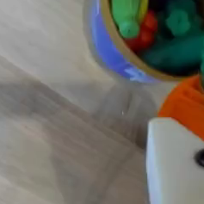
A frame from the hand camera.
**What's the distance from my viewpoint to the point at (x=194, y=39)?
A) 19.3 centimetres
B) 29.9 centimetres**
B

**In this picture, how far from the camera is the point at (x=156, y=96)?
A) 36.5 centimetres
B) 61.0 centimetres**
A

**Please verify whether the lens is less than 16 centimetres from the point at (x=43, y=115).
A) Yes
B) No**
B

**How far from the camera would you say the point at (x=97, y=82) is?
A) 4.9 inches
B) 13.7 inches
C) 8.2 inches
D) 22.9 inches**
B

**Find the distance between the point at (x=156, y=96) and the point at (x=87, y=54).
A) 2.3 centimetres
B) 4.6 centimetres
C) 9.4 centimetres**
C

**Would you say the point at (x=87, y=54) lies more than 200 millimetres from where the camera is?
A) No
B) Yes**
B

